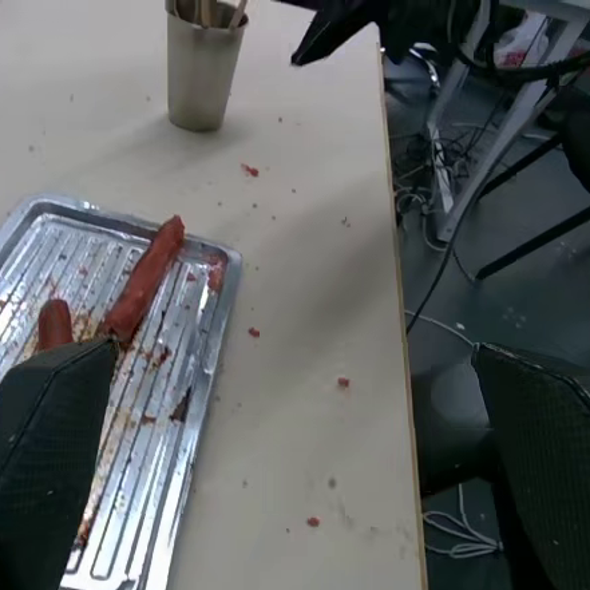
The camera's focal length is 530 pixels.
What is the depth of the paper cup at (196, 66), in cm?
40.7
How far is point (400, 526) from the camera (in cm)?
25.8
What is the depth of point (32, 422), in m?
0.066
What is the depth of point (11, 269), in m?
0.303
